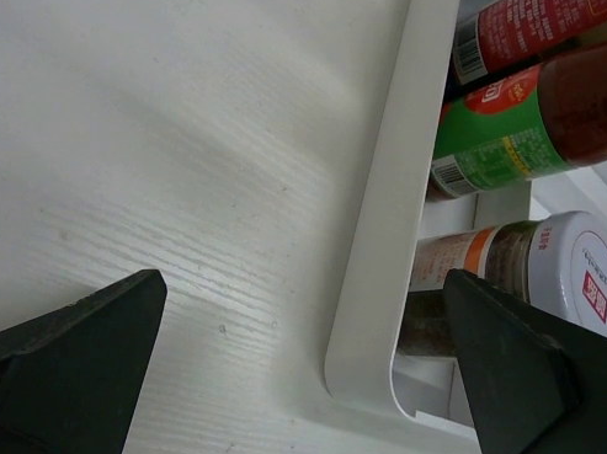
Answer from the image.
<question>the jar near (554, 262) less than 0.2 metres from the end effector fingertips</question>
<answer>yes</answer>
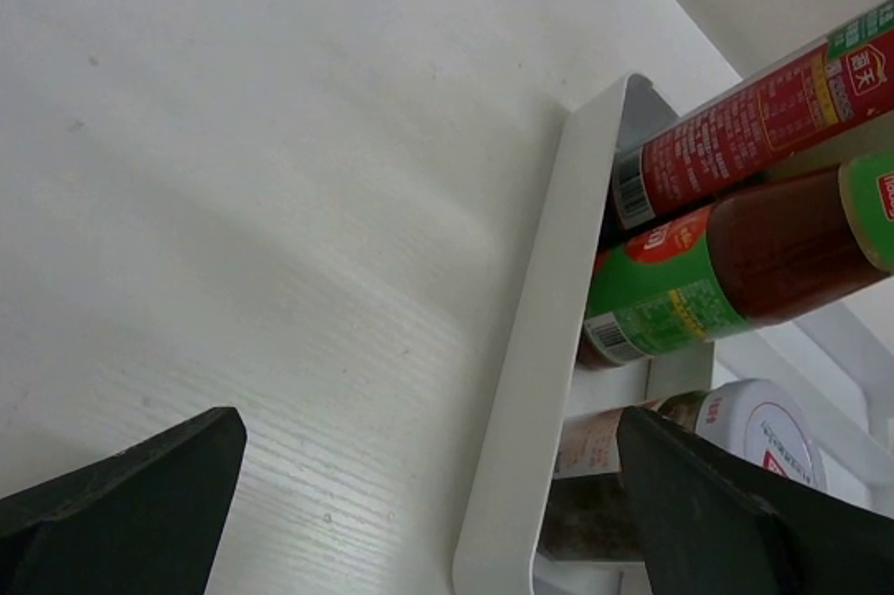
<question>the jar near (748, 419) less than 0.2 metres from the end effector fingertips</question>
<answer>yes</answer>
